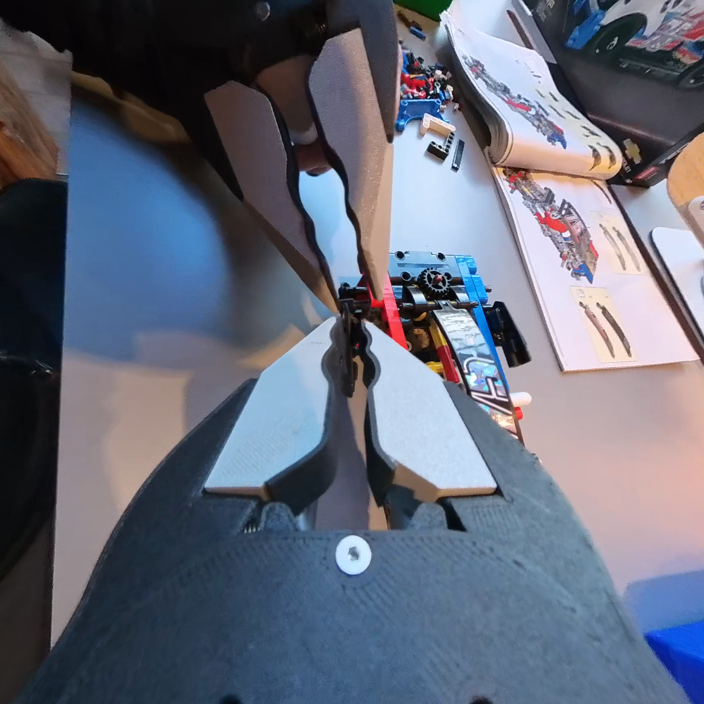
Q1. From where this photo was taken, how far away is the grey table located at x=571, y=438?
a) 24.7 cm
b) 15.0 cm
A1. a

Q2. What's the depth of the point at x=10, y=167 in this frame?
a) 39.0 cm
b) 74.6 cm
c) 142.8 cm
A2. b

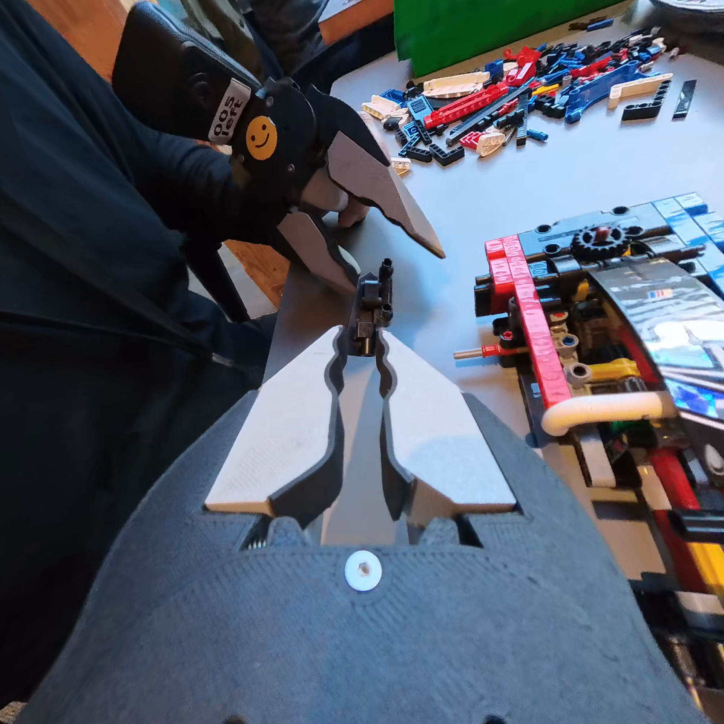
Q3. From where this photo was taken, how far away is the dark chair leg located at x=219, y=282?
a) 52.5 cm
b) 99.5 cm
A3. a

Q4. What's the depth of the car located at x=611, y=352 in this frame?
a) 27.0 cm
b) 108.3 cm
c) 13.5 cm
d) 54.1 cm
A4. c

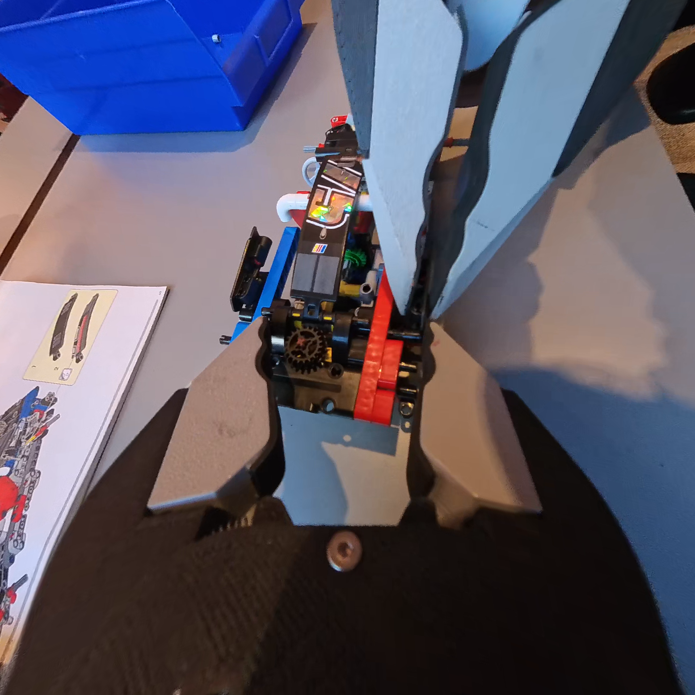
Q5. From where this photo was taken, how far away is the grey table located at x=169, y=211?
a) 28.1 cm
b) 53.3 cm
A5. a

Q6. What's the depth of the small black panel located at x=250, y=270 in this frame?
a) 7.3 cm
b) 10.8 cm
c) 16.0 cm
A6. c

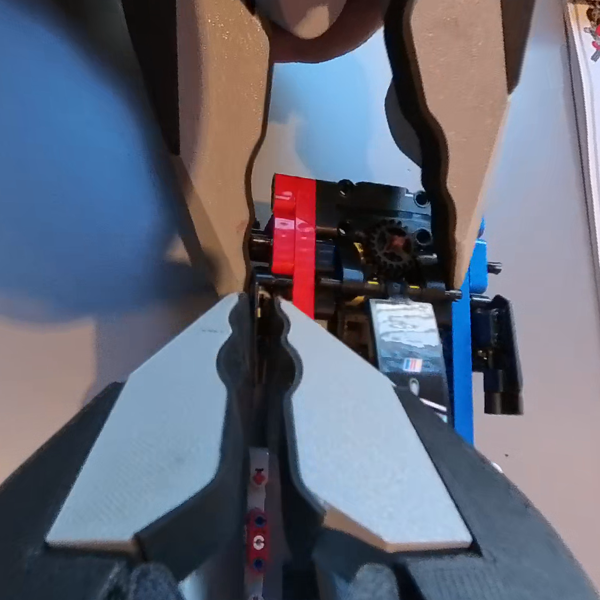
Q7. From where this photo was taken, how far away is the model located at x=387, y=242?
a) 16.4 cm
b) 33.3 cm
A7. a

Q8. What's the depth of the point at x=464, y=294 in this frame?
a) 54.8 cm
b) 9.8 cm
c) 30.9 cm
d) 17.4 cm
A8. d

